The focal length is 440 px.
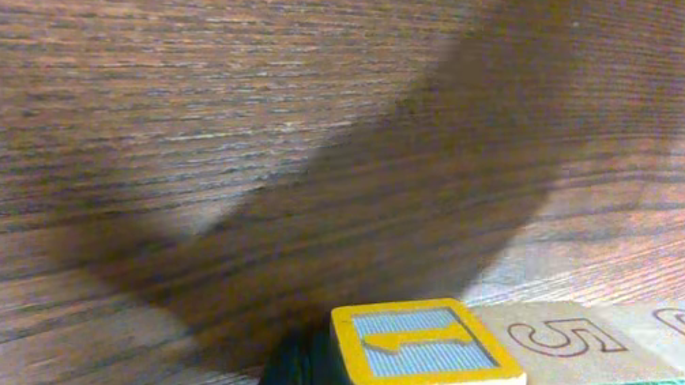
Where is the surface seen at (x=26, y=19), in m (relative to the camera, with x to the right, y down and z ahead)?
(-0.046, -0.025, 0.061)

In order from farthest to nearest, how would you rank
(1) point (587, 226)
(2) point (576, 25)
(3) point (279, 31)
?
1. (1) point (587, 226)
2. (2) point (576, 25)
3. (3) point (279, 31)

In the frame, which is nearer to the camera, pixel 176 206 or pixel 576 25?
pixel 176 206

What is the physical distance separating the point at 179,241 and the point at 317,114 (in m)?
0.04

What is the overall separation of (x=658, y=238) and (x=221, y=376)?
184 millimetres

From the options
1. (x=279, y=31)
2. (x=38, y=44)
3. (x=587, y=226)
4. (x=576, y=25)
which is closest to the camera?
(x=38, y=44)

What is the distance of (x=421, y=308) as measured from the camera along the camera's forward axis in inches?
3.84

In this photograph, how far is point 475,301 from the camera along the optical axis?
0.13 metres

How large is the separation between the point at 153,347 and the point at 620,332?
0.325 feet

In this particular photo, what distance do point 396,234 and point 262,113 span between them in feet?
0.15

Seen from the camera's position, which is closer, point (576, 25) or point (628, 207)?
point (576, 25)

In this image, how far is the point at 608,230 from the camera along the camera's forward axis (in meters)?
0.17

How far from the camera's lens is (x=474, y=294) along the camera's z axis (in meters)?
0.13

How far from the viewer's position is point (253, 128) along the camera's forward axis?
8.3 centimetres

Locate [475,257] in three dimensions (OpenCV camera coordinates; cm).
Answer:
(3.7, 1.8, 12.6)

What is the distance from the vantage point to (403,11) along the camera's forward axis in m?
0.10

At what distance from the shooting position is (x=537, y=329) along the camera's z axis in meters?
0.10

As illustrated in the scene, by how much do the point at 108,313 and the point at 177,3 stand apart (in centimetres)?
5.5

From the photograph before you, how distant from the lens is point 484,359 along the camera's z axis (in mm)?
82

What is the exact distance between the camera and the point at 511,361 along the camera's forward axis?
82 mm

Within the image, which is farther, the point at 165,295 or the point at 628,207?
the point at 628,207

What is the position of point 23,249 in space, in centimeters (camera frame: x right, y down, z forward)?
(-5.0, 0.9, 6.5)
